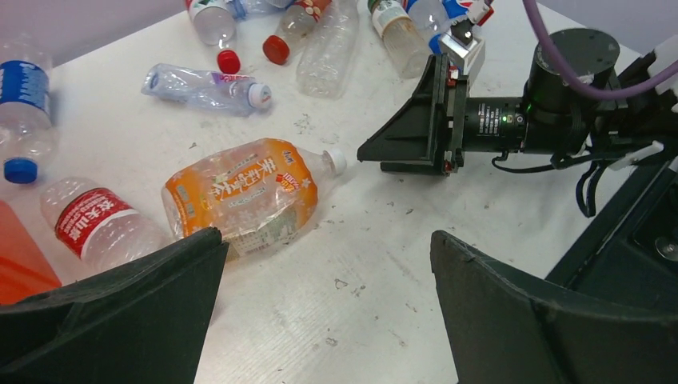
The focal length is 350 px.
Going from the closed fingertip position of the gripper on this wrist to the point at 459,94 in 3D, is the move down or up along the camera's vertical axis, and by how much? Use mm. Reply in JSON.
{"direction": "up", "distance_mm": 116}

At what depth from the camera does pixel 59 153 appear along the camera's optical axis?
0.457 metres

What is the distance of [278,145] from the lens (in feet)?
1.242

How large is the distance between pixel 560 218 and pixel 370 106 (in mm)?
287

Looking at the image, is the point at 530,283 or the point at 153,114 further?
the point at 153,114

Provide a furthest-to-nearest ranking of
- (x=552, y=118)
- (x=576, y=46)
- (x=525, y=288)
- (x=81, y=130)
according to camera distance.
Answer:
(x=81, y=130), (x=552, y=118), (x=576, y=46), (x=525, y=288)

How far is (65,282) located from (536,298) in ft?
1.497

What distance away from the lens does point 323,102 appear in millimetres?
506

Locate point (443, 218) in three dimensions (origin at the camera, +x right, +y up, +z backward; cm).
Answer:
(12.8, -2.7, -41.5)

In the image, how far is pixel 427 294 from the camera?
0.370 meters

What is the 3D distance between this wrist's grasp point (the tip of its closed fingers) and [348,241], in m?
0.254

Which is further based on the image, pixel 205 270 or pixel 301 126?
pixel 301 126

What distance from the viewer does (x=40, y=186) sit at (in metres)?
0.433

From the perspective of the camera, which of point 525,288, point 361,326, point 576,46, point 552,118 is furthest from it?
point 361,326

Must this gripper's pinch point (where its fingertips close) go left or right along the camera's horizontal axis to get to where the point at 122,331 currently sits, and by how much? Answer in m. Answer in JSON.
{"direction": "left", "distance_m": 0.045}

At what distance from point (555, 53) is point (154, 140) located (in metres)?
0.465

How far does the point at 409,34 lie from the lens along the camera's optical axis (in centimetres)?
51.0

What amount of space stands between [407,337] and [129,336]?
0.312 meters

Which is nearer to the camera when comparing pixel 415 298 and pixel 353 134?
pixel 415 298

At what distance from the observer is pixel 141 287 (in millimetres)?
88

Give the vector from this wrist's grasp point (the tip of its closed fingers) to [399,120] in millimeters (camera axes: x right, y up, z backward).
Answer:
(66, 91, -189)

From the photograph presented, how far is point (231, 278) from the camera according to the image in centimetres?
37.8

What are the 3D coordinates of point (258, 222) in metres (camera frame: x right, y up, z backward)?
(-0.079, -0.026, -0.348)

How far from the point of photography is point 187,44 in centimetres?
56.6

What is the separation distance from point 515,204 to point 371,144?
0.688 ft

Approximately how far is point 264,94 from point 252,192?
0.173 metres

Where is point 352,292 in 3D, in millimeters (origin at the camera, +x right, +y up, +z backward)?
(17, -103, -372)
